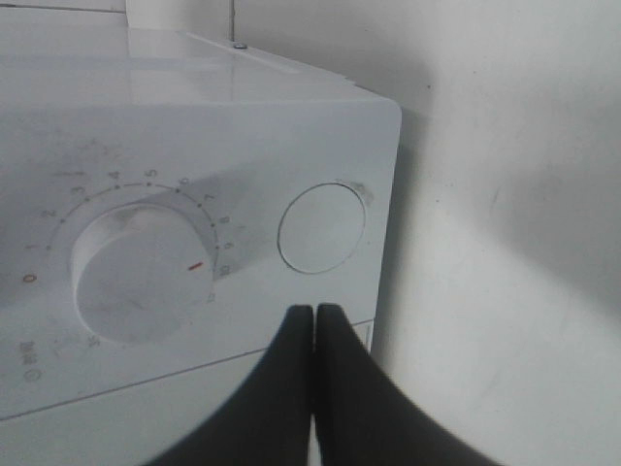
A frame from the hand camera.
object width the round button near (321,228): 4 centimetres
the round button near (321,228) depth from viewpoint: 18 centimetres
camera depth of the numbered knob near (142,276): 14 centimetres
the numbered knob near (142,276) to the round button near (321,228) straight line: 7 centimetres
